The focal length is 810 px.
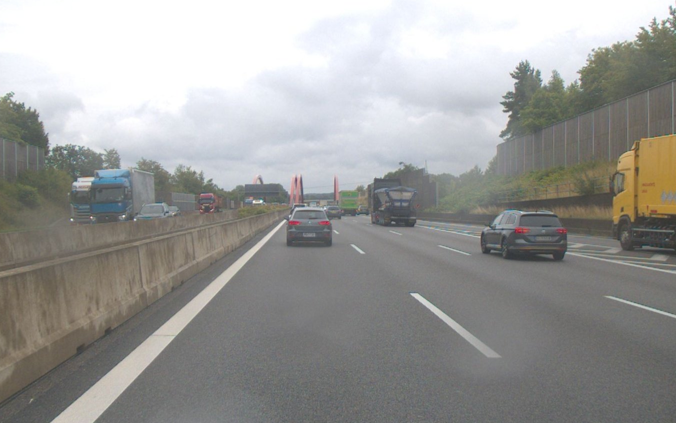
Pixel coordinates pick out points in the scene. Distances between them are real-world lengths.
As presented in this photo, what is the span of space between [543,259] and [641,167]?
9.84 meters

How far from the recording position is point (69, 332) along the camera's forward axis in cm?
789

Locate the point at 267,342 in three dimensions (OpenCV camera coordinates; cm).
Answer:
(-79, 138, 893)

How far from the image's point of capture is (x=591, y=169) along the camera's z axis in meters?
66.0

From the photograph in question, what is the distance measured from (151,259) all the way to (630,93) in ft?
195

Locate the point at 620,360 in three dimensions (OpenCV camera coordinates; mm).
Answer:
(2808, 1413, 8112)

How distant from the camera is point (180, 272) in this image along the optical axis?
15.0 meters

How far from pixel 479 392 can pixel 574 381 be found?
3.40 ft

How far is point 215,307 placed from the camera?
1166 centimetres

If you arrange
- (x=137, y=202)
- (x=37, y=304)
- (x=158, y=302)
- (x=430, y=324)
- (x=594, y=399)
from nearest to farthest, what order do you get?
(x=594, y=399) → (x=37, y=304) → (x=430, y=324) → (x=158, y=302) → (x=137, y=202)

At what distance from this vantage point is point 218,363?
7670 millimetres

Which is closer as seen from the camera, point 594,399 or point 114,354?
point 594,399

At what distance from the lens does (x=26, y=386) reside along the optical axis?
6532mm

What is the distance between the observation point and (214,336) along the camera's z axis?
9.31 metres

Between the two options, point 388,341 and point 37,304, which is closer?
point 37,304

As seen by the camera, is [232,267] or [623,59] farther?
[623,59]

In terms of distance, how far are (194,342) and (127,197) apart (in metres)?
46.9

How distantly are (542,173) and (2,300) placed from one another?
75.0 m

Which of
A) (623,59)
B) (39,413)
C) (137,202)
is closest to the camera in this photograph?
(39,413)

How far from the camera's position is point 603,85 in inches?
2622

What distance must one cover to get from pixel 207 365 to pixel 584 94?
234 feet

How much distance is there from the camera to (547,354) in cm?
860

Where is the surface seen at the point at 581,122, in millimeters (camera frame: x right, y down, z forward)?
(22121, -7680, 73865)
